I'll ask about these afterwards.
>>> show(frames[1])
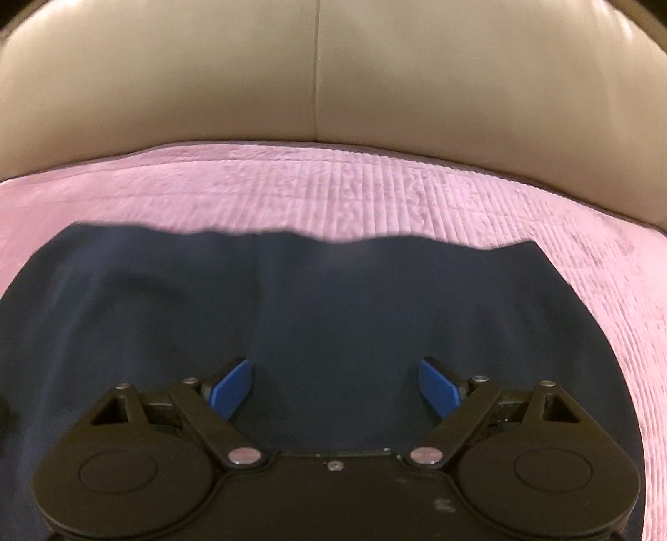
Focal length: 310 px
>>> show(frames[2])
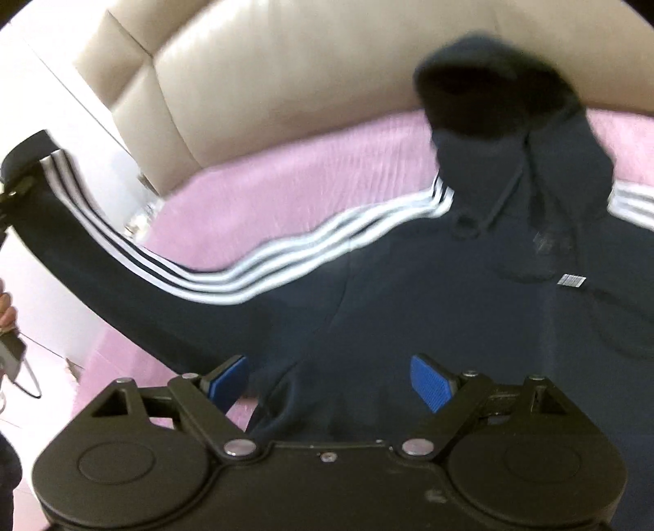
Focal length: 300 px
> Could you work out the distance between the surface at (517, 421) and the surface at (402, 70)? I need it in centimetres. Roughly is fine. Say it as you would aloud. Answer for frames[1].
thirty-one centimetres
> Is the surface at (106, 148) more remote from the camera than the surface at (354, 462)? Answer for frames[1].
yes
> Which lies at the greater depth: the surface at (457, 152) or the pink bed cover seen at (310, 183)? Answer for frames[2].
the pink bed cover seen at (310, 183)
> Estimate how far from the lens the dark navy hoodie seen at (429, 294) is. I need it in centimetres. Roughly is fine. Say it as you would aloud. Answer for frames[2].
twenty-five centimetres
